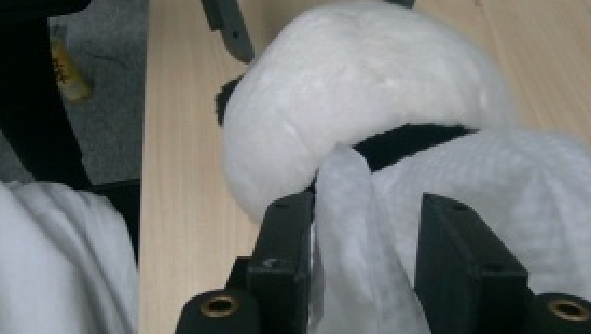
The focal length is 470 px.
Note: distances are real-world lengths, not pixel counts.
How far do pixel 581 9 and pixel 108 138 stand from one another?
108.6 centimetres

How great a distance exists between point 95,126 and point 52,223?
91.6cm

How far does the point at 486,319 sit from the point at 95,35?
60.77 inches

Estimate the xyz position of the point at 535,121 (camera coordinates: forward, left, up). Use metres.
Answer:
(0.303, -0.159, 0.030)

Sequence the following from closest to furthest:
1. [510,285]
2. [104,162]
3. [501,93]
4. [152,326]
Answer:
[510,285] → [501,93] → [152,326] → [104,162]

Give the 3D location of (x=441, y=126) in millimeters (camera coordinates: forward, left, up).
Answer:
(179, -56, 16)

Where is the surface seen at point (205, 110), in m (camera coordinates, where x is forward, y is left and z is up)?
(0.334, 0.062, 0.039)

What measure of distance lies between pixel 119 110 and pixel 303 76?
115.9cm

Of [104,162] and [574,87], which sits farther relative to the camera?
[104,162]

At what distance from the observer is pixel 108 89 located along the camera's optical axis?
1295 millimetres

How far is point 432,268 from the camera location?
3.50 inches

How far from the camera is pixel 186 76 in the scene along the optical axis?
354mm

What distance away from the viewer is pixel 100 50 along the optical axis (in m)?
1.385

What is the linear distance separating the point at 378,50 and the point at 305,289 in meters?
0.134

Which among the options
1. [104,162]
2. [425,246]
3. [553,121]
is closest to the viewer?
[425,246]

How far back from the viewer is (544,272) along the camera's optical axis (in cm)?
10.4

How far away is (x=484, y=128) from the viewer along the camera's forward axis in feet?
0.620

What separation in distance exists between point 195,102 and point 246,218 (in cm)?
10.4

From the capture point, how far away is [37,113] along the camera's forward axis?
0.480m

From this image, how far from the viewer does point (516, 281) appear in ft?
0.223

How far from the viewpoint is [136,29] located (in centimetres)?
142.6

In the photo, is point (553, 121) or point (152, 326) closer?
point (152, 326)

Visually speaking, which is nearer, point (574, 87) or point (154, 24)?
point (574, 87)
